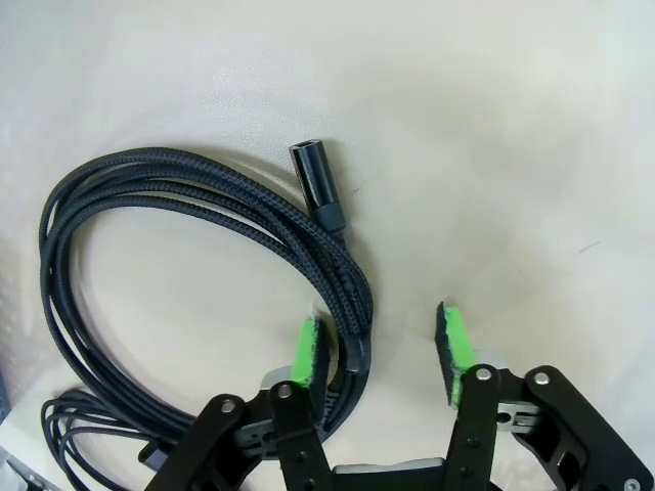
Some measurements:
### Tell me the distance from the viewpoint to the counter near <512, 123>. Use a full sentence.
The camera is separated from the counter near <512, 123> by 119 millimetres.

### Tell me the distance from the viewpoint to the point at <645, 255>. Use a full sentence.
The camera is separated from the point at <645, 255> by 133 millimetres.

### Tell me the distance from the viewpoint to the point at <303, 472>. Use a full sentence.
The camera is separated from the point at <303, 472> by 76 millimetres.

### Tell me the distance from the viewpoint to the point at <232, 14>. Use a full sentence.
The camera is separated from the point at <232, 14> by 111 millimetres.

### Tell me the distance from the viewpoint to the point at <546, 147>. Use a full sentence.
The camera is separated from the point at <546, 147> by 121 millimetres.

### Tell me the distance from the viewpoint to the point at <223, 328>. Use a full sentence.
The camera is separated from the point at <223, 328> by 162 millimetres.

